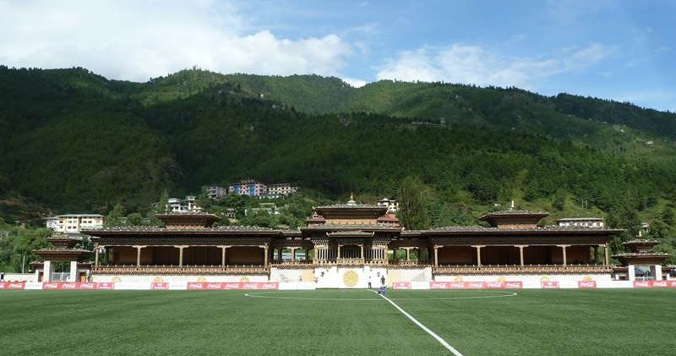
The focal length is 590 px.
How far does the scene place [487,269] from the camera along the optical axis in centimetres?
6241

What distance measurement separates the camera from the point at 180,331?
19188 millimetres

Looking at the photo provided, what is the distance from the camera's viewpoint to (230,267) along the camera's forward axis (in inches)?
2494

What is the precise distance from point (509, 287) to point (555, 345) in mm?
38727

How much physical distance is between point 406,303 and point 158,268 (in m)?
38.9

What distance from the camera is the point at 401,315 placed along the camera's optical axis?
24.5 m

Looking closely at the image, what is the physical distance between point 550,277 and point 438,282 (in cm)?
1758

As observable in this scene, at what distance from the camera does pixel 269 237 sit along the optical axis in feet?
215

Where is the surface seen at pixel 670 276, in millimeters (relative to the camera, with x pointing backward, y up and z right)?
(-77188, -12826, 43508)

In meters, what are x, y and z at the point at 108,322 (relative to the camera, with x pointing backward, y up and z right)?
(-21.88, -5.36, -8.51)

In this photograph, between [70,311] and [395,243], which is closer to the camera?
[70,311]

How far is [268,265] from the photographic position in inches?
2494

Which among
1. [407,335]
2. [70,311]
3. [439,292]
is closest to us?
[407,335]

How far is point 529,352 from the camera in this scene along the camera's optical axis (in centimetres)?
1513

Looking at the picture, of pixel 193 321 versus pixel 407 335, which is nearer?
pixel 407 335

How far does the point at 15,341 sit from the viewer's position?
1684cm

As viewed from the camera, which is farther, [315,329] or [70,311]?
[70,311]

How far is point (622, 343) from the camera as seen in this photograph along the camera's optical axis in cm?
1672

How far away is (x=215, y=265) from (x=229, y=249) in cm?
290

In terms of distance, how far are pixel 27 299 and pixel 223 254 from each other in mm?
29374

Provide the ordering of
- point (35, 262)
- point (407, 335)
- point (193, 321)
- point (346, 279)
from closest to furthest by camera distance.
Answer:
1. point (407, 335)
2. point (193, 321)
3. point (346, 279)
4. point (35, 262)

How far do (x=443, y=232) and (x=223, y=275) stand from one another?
945 inches

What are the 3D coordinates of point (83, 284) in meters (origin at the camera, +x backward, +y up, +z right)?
(-52.28, -9.44, -22.58)
